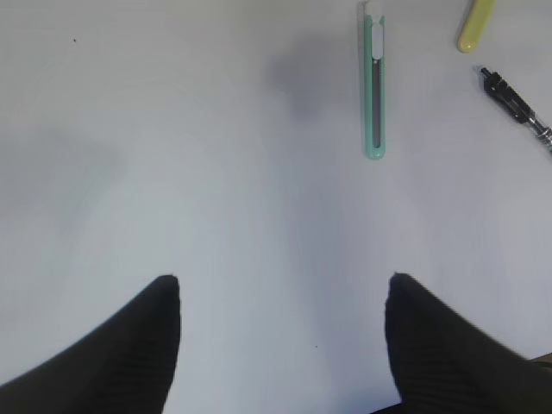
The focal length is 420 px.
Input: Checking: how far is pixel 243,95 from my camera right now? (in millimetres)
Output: 343 millimetres.
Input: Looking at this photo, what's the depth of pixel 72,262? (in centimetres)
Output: 33.1 centimetres.
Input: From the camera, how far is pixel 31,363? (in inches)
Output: 12.9 inches.
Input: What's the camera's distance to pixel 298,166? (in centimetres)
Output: 34.7 centimetres.
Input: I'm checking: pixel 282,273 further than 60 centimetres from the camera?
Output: Nope.
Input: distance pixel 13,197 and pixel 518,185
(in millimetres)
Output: 410 millimetres.
